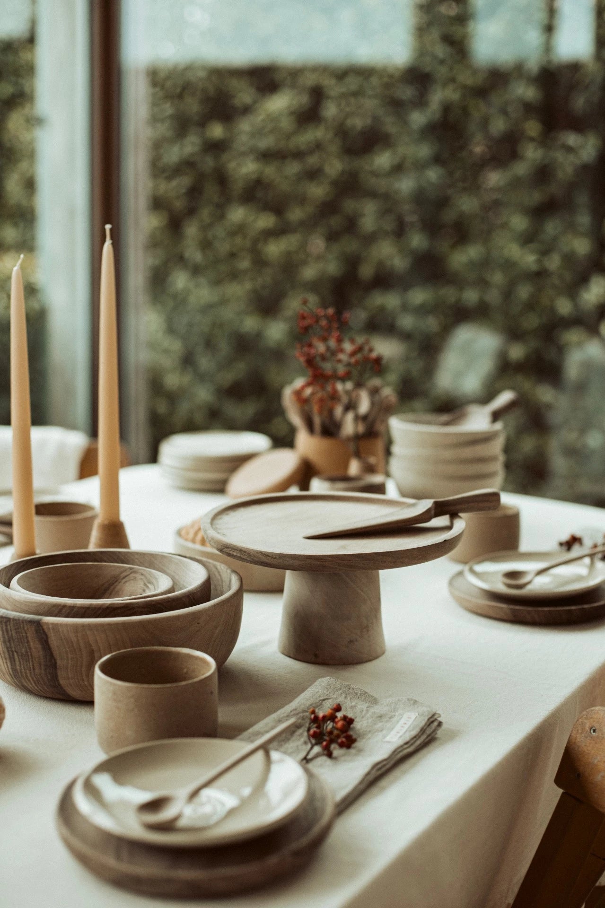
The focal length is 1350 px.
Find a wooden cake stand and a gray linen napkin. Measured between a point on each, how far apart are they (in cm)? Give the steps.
Wooden cake stand: pixel (326, 565), depth: about 119.5 cm
Gray linen napkin: pixel (370, 732), depth: about 112.6 cm
Difference in the image plane: about 13.8 cm
Depth difference = 119.5 - 112.6 = 6.9 cm
Total distance = sqrt(difference in the image plane^2 + depth difference^2) = sqrt(13.8^2 + 6.9^2) = 15.4 cm
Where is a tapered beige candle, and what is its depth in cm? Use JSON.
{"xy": [22, 421], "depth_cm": 129.3}
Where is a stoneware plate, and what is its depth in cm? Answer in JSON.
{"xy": [208, 809], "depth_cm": 96.9}
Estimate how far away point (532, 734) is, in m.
1.16
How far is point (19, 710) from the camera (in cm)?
117.0
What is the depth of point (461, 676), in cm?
127.1
